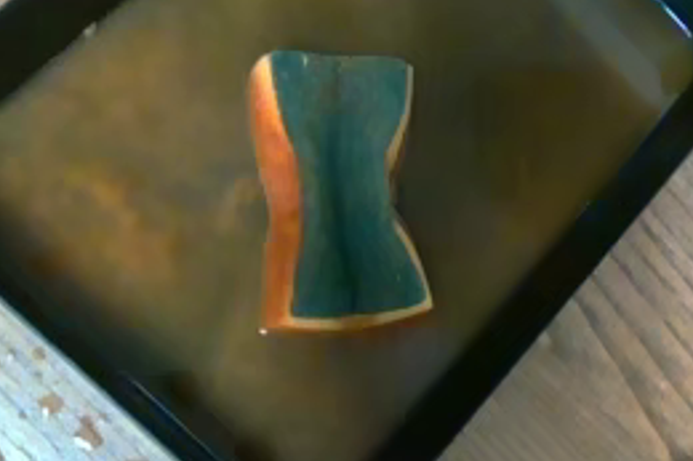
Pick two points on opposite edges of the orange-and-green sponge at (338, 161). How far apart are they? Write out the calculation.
Actual span: about 8.9 cm
Opposite edges: (334, 54), (345, 329)
Span in pixels = sqrt((345 - 334)^2 + (329 - 54)^2) = 275 px
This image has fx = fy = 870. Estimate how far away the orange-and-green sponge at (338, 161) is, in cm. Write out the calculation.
Distance = focal length * actual span / span in pixels = 870 * 8.9 / 275 = 28.2 cm
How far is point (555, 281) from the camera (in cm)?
32.5
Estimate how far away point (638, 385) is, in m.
0.34
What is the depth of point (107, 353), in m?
0.28
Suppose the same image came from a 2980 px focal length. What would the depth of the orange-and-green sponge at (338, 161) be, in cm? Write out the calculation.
Distance = focal length * actual span / span in pixels = 2980 * 8.9 / 275 = 96.4 cm
